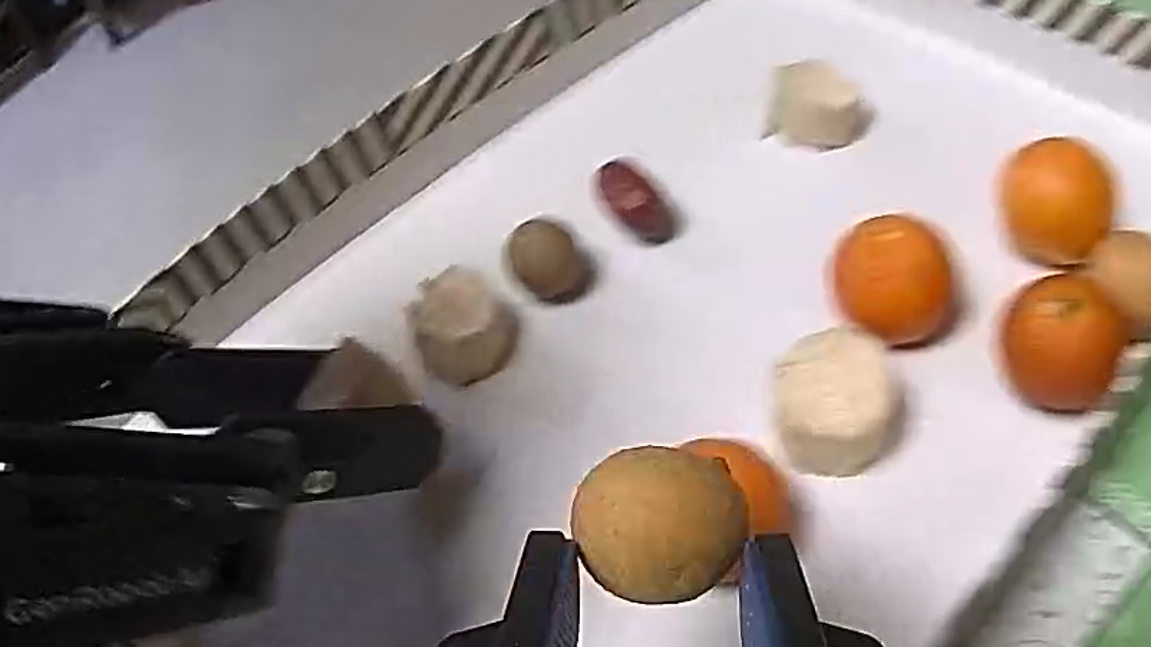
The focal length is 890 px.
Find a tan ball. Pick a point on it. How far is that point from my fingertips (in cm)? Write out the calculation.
Where the fingertips would meet: at (659, 576), depth ≈ 12.9 cm
Tan ball: at (658, 521), depth ≈ 12.2 cm
Ahead = object depth - fingertip depth = 12.2 - 12.9 = -0.7 cm
Right of the fingertips ≈ 0.0 cm
Down from the fingertips ≈ -1.0 cm
Straight-line distance = √(ahead² + right² + down²) = √((-0.7)² + 0.0² + (-1.0)²) = 1.2 cm
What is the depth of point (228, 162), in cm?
196.0
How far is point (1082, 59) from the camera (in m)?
0.258
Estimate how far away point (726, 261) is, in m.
0.246
